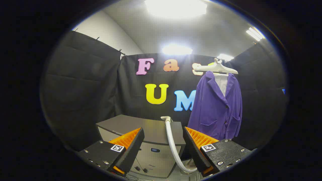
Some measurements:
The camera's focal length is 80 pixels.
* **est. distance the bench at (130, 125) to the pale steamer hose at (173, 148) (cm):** 33.0
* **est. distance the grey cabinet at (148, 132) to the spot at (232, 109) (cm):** 56.5
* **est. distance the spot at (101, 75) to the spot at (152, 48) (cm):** 241.9
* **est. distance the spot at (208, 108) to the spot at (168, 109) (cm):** 65.4
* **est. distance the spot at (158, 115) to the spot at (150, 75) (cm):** 63.9
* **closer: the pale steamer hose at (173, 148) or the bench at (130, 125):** pale steamer hose
